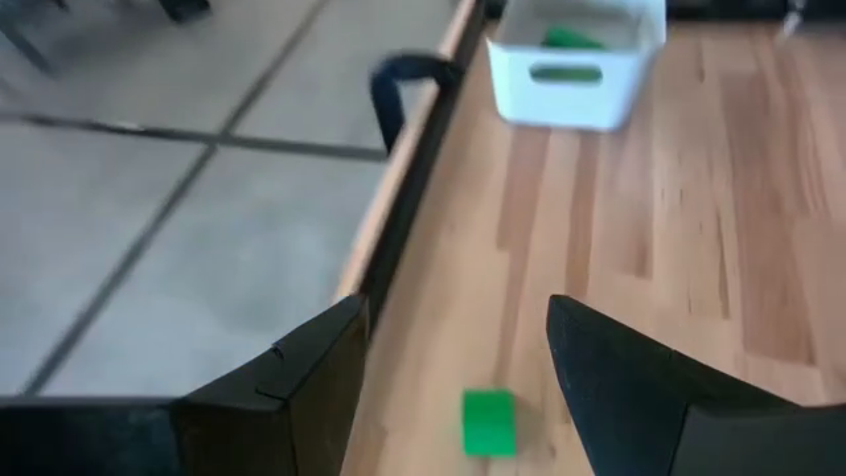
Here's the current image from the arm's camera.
To reach the white bin at [559, 103], which vertical direction in the picture must the small green round block at [489, 422] travel?
1: up
2: down
1
to bring the small green round block at [489, 422] to the white bin at [559, 103], closer to camera or farther from camera?
1: farther
2: closer
1
Does the white bin at [559, 103] appear to the left of the jaws?
1: No
2: Yes
1
